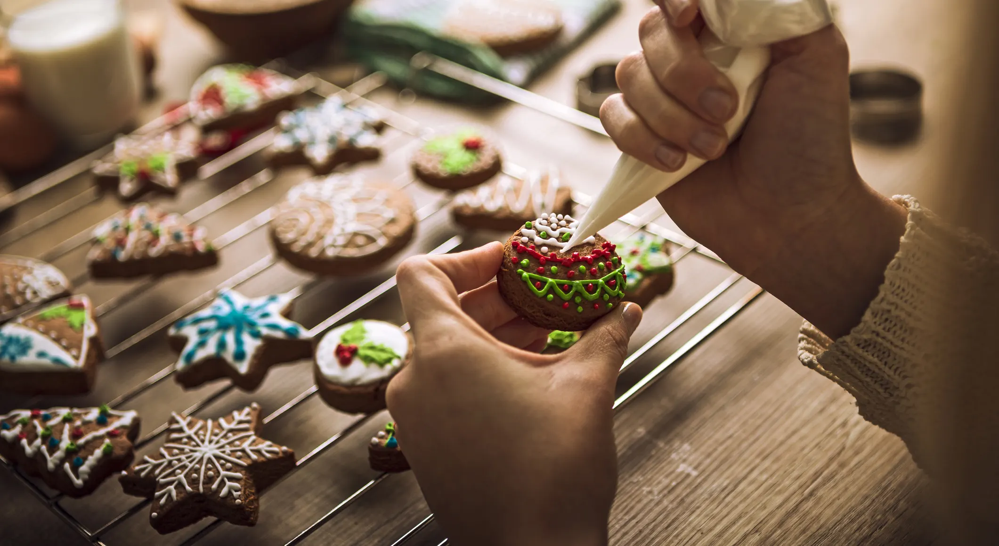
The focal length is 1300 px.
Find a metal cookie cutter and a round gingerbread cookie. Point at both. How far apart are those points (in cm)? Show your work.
Metal cookie cutter: pixel (885, 105), depth ≈ 70.8 cm
Round gingerbread cookie: pixel (342, 224), depth ≈ 63.3 cm
Difference across the image ≈ 29.5 cm
Depth difference = 70.8 - 63.3 = 7.5 cm
Distance = sqrt(difference across the image^2 + depth difference^2) = sqrt(29.5^2 + 7.5^2) = 30.4 cm
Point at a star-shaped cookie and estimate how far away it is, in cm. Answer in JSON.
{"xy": [209, 470], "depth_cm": 51.6}
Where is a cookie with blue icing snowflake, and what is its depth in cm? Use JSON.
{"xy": [237, 340], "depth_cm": 56.6}
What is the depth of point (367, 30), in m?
0.787
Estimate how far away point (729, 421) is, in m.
0.550
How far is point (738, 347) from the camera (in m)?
0.587
